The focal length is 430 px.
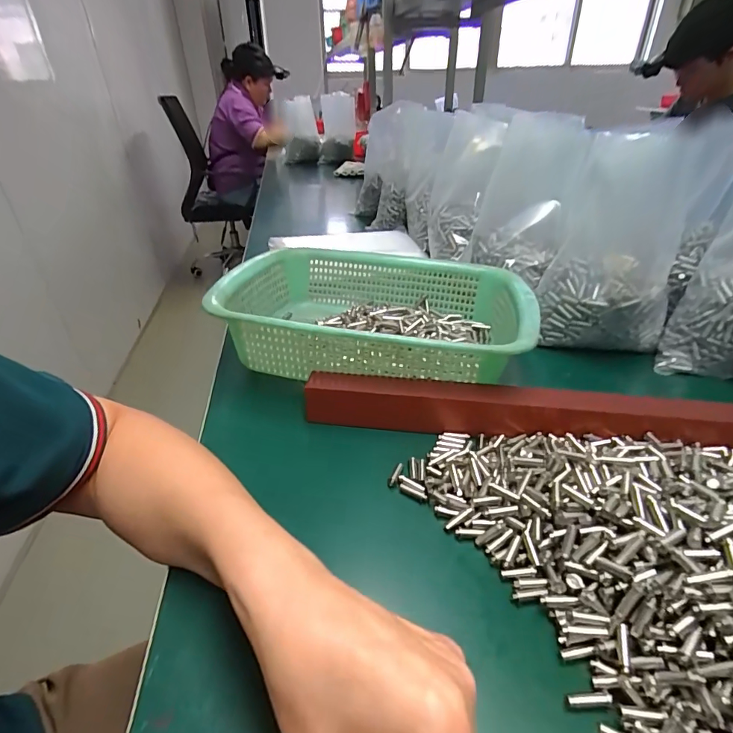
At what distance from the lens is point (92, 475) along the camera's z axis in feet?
0.913

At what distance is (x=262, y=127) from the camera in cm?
216.8

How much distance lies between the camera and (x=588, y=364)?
0.502m

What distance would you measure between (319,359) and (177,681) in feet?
0.780

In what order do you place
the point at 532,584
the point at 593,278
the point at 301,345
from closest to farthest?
the point at 532,584, the point at 301,345, the point at 593,278

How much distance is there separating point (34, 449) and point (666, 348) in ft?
1.813

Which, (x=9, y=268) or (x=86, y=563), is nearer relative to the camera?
(x=86, y=563)

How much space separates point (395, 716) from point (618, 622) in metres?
0.140

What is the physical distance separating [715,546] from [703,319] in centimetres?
29.4

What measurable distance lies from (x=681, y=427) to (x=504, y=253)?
0.279 meters

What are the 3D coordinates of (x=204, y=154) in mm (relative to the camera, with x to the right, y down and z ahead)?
(-837, -1100, 2251)

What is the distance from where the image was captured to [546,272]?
495 millimetres

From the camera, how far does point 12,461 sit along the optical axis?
0.741 ft

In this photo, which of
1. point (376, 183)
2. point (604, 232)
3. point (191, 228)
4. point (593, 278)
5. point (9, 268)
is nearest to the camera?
point (593, 278)

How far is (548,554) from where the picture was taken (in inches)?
10.22

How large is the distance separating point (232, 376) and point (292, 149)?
4.893ft

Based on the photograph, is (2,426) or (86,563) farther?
(86,563)

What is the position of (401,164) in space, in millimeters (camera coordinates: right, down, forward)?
(75, -425, 914)

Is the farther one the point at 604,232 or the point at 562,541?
the point at 604,232

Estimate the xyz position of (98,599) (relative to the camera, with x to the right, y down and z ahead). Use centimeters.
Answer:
(-27.9, 24.4, 45.4)

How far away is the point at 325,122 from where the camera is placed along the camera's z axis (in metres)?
1.781

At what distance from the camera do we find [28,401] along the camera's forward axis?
24.0 cm

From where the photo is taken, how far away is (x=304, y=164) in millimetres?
1604
